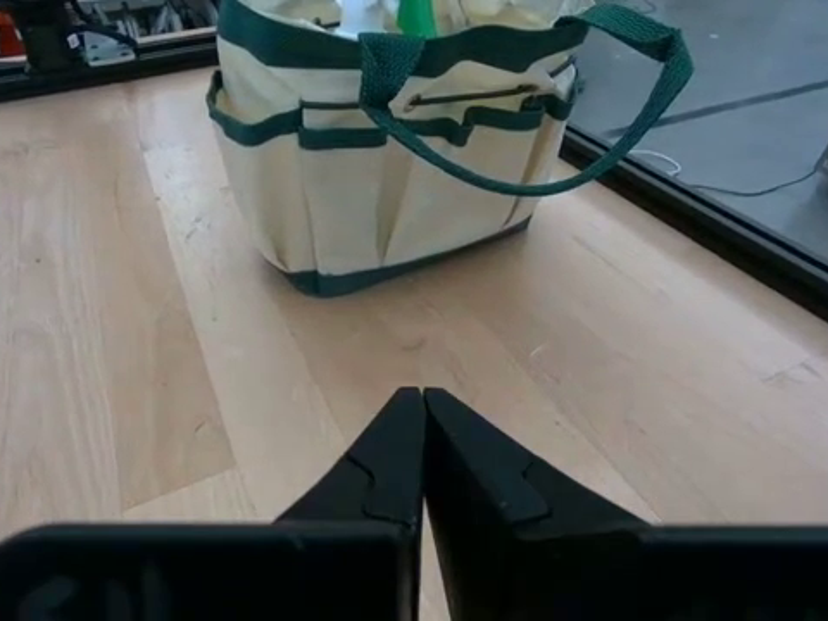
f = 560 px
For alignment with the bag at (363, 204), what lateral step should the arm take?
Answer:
0.011m left
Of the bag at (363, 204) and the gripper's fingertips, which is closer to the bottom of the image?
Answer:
the gripper's fingertips
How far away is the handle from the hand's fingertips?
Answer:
around 0.155m
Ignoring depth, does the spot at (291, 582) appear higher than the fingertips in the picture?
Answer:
no
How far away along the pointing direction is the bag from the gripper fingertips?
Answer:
around 0.181m
